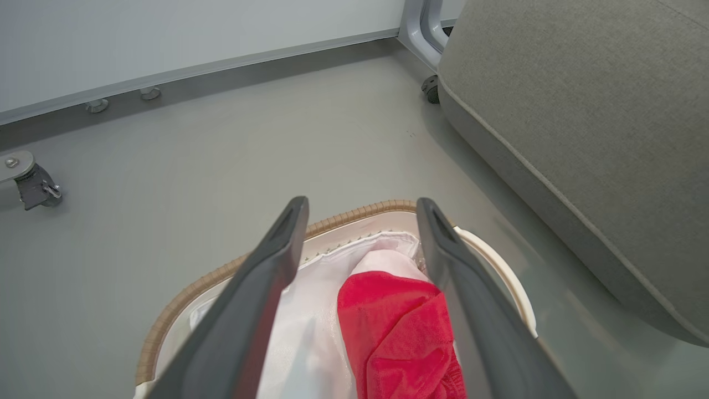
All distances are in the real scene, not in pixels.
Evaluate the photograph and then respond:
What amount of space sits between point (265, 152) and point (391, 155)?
0.767 feet

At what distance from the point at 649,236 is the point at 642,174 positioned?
7.5 cm

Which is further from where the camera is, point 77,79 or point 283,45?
point 283,45

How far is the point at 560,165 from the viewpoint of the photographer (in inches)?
13.60

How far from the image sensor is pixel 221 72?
1.928 ft

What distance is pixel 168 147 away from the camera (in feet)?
1.524

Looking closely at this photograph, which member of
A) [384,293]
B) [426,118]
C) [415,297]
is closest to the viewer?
[415,297]

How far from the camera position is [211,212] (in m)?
0.409

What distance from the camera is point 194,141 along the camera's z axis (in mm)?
477

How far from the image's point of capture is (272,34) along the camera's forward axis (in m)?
0.501

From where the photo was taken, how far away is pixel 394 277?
0.277m

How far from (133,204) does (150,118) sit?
189 millimetres

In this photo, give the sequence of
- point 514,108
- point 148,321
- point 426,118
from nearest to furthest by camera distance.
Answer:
point 148,321, point 514,108, point 426,118

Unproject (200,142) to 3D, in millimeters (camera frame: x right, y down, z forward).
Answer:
(-276, -88, 479)

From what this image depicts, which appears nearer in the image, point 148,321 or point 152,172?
point 148,321

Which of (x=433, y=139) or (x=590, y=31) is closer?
(x=590, y=31)

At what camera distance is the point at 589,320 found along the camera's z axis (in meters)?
0.389

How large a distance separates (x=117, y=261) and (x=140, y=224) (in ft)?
0.191

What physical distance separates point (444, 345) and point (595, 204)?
272 millimetres

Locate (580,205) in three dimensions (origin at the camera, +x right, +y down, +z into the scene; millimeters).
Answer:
(293, 18, 343)

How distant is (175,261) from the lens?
14.35 inches

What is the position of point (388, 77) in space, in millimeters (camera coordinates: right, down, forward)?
(80, -273, 648)

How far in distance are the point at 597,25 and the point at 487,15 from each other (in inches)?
5.36
